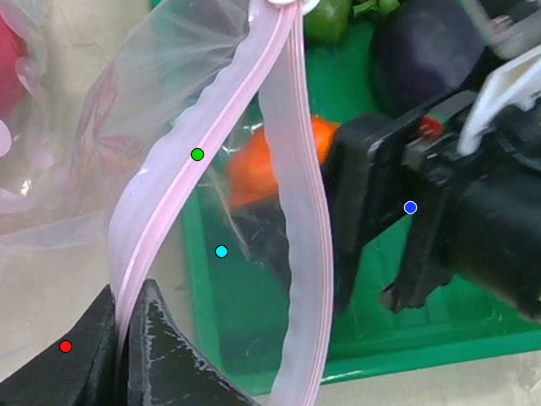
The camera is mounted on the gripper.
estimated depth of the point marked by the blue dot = 25 cm.
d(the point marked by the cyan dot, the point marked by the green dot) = 23 cm.
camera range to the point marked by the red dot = 9 cm.
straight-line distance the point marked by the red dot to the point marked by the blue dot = 18 cm.
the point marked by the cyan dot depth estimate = 35 cm.
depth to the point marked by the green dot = 13 cm.
